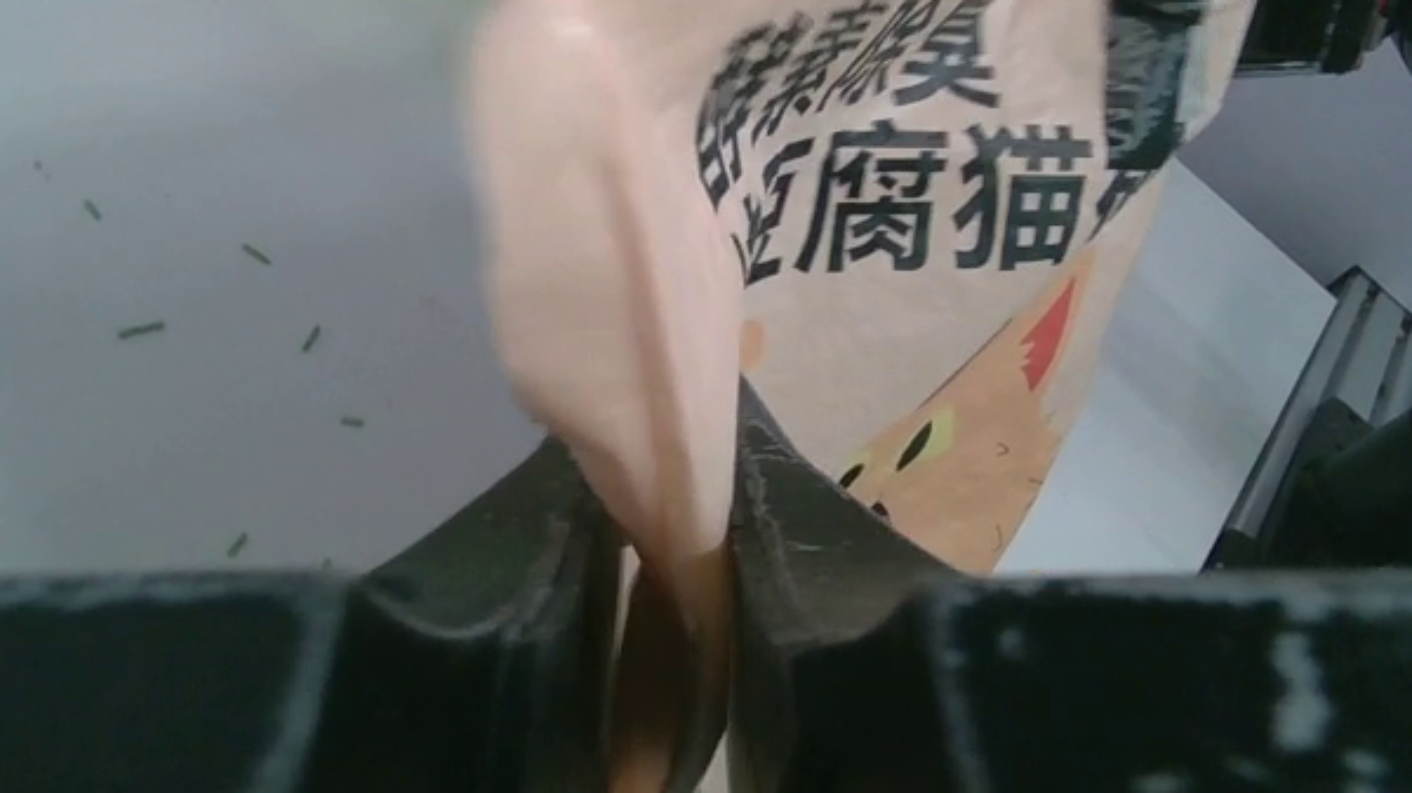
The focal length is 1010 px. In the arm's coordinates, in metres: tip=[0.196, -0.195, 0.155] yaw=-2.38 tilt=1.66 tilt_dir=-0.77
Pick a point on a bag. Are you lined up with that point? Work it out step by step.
Bag: at (697, 140)
Going straight down, the gripper lands at: (410, 748)
Gap right in the image ≈ -0.020 m (as if seen from straight overhead; perspective puts the point's pixel right of the landing spot)
Gap up in the image ≈ -0.013 m (as if seen from straight overhead; perspective puts the point's pixel above the landing spot)
Image right, in the arm's axes = (cos(yaw), sin(yaw)) = (cos(-2.38), sin(-2.38)) = (-0.724, -0.690)
Image up, in the arm's axes = (-sin(yaw), cos(yaw)) = (0.690, -0.724)
Move = gap right × image right + gap up × image up = -0.020 × (-0.724, -0.690) + (-0.013) × (0.690, -0.724) = (0.006, 0.023) m
Goal = tip + move = (0.196, -0.195) + (0.006, 0.023) = (0.202, -0.172) m
Distance to move = √(0.006² + 0.023²) = 0.024 m
Lined up (within 0.02 m)? 0.024 ≥ 0.02, so no
